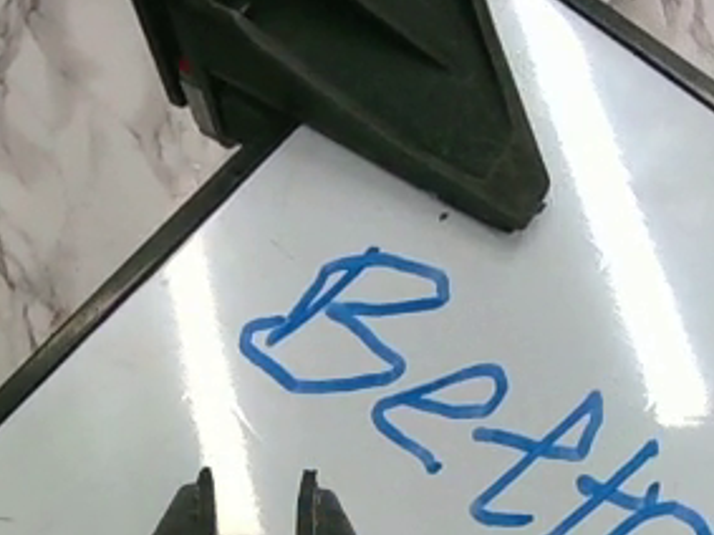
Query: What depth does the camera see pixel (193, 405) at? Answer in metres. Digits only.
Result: 0.205
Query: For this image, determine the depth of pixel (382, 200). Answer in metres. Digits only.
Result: 0.218
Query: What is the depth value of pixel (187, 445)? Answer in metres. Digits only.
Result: 0.203
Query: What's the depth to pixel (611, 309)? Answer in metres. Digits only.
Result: 0.209
